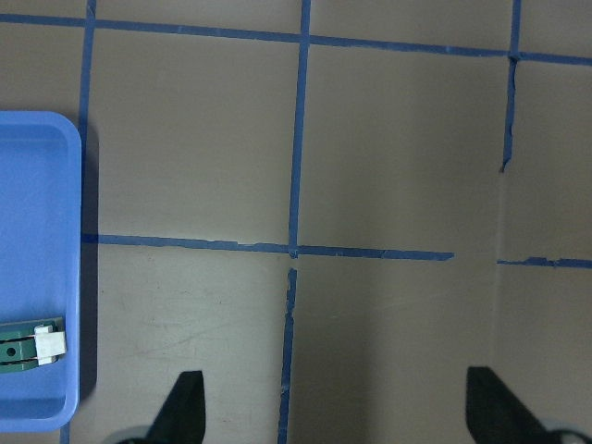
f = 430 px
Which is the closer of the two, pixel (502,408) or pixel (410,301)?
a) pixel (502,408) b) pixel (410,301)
a)

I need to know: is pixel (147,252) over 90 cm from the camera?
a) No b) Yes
a)

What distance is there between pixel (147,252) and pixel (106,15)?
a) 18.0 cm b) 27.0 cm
b)

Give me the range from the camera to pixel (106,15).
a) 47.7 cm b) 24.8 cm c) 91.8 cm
a)

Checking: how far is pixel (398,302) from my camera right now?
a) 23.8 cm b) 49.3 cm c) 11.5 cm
b)

